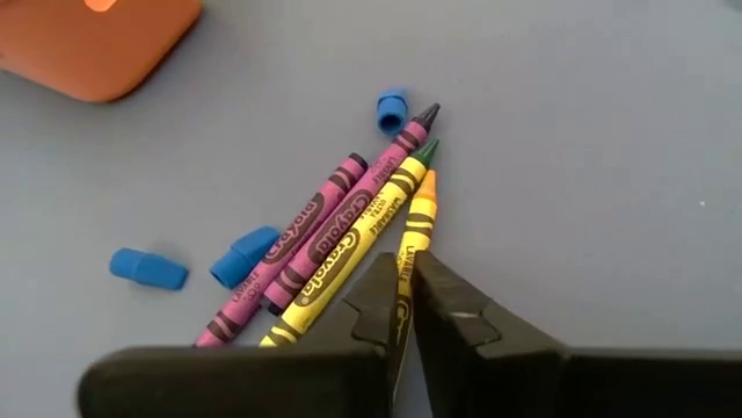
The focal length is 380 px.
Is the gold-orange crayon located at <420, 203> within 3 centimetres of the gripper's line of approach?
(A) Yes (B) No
A
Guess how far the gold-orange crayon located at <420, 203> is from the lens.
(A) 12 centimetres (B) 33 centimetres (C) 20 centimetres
A
